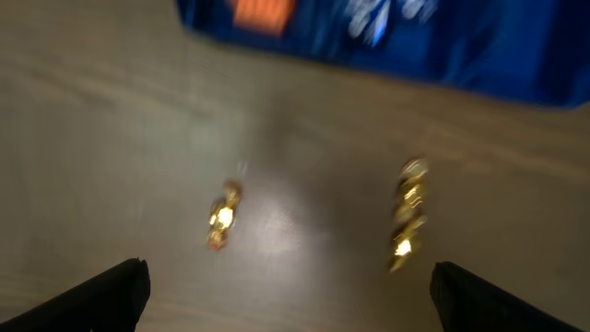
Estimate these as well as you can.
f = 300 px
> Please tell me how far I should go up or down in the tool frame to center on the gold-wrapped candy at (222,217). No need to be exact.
9 cm down
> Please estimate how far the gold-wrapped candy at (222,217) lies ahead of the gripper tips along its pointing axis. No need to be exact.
Roughly 14 cm
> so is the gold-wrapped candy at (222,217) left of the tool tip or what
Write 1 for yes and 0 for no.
1
